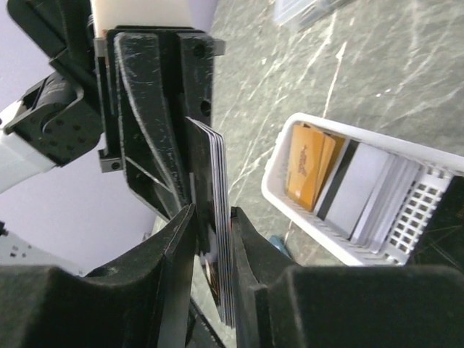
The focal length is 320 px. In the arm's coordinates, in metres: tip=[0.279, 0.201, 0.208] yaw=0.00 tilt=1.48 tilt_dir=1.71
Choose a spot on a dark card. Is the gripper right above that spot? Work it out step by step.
Dark card: at (458, 244)
Spot straight below the gripper: (439, 266)
Gap right in the picture ≈ 0.025 m
Gap up in the picture ≈ 0.007 m
Picture right, in the arm's axes = (cos(yaw), sin(yaw)) = (cos(0.00), sin(0.00)) = (1.000, 0.000)
Picture up, in the arm's axes = (-sin(yaw), cos(yaw)) = (0.000, 1.000)
Move = gap right * picture right + gap up * picture up = 0.025 * (1.000, 0.000) + 0.007 * (0.000, 1.000) = (0.025, 0.007) m
New position = tip + move = (0.279, 0.201) + (0.025, 0.007) = (0.304, 0.208) m
Distance to move = sqrt(0.025^2 + 0.007^2) = 0.026 m
Lined up (within 0.02 m)? 0.026 >= 0.02, so no
